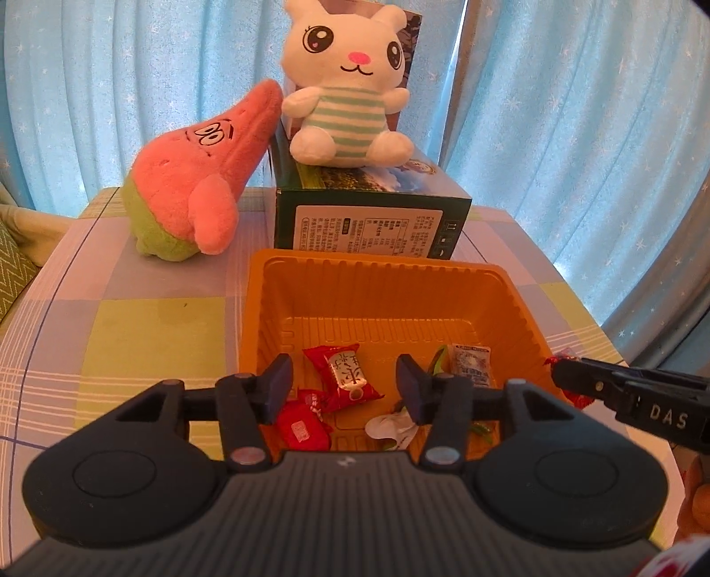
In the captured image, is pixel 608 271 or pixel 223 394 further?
pixel 608 271

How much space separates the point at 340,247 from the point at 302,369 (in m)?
0.12

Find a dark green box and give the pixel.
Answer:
(368, 213)

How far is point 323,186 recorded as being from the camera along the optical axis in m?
0.28

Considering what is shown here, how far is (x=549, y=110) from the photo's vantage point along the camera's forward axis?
1.629ft

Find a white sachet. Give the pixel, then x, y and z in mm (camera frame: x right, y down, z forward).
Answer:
(471,366), at (117, 80, 288)

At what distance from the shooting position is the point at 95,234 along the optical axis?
14.27 inches

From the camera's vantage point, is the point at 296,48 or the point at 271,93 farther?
the point at 271,93

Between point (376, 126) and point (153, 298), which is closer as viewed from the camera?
point (376, 126)

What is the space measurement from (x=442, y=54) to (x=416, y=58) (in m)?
0.04

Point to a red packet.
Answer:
[302,428]

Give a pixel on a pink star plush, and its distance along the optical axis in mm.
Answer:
[200,177], 311 mm

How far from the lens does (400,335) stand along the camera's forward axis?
0.34 m

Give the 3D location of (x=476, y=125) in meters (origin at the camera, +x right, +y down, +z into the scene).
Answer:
(0.265, -0.316, 0.583)

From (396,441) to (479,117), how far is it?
2.003 ft

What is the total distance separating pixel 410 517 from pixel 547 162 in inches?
29.60

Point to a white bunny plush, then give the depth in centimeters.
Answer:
(351, 88), 25.4 centimeters

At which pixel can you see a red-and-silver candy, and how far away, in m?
[344,377], 0.249 m

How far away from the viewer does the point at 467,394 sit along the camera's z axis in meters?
0.09

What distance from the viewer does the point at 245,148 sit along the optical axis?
34.5 centimetres

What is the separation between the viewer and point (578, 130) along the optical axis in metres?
0.53

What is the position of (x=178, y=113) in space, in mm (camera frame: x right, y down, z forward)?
(-330, -330, 533)

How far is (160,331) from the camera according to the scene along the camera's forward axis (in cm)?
28.5
